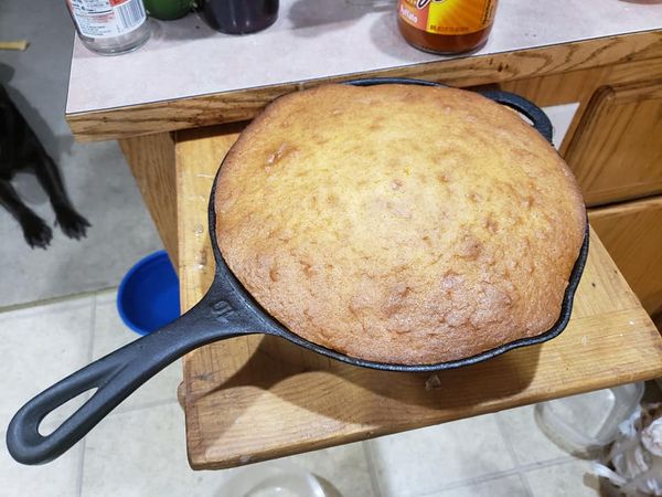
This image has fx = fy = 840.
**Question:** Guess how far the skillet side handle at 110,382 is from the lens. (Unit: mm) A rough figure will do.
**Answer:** ~593 mm

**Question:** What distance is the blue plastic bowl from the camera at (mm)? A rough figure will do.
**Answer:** ~1349 mm

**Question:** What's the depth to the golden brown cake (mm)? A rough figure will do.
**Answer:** ~650 mm

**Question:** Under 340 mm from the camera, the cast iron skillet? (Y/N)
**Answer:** N

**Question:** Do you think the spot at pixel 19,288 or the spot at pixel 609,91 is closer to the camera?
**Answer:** the spot at pixel 609,91

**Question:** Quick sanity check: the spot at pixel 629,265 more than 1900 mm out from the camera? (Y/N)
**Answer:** N

